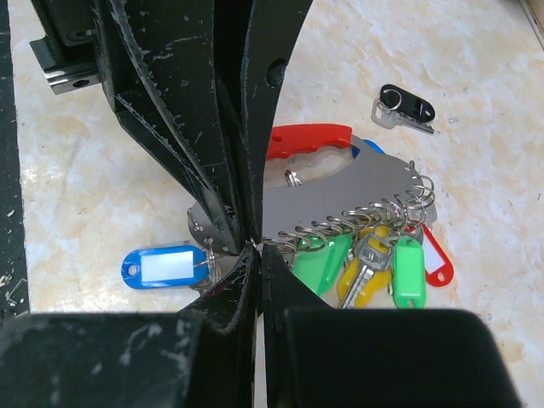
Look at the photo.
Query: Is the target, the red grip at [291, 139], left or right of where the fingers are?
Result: The red grip at [291, 139]? right.
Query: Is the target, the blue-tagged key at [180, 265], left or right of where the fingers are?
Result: The blue-tagged key at [180, 265]? left.
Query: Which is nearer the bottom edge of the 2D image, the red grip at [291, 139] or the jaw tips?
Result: The jaw tips are nearer the bottom of the 2D image than the red grip at [291, 139].
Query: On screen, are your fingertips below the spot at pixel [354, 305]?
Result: No.
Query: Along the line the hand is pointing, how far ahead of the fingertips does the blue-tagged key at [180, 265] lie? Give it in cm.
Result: Approximately 1.4 centimeters.
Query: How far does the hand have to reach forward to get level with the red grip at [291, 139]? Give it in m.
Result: 0.099 meters forward.
